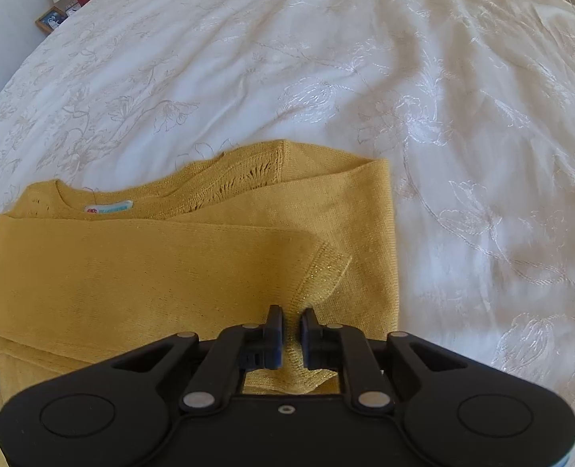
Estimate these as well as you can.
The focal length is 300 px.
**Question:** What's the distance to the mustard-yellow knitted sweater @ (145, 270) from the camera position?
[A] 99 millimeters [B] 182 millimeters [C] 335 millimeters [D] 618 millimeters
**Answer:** B

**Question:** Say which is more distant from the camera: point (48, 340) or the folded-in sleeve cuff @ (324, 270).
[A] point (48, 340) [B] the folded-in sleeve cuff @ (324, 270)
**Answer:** A

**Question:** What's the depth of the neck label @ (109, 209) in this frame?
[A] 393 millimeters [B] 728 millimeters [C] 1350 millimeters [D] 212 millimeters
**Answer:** D

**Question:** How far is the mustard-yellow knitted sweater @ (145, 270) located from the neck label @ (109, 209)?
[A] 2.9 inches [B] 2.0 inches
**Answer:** A

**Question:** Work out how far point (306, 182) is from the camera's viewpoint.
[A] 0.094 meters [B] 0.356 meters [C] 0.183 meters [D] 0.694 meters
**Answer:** C

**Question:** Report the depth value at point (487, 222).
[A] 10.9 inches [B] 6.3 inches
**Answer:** B

